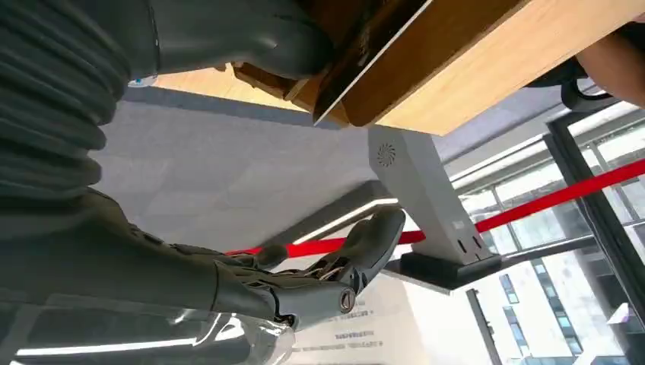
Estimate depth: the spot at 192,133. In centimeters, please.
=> 183 centimeters
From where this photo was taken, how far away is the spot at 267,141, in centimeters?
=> 207 centimeters
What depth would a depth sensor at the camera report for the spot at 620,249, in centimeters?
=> 210 centimeters
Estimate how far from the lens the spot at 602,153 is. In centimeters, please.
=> 283 centimeters
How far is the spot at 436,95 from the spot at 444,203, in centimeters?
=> 79 centimeters
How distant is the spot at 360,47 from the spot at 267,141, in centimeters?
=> 202 centimeters
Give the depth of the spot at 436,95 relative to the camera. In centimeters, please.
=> 42 centimeters
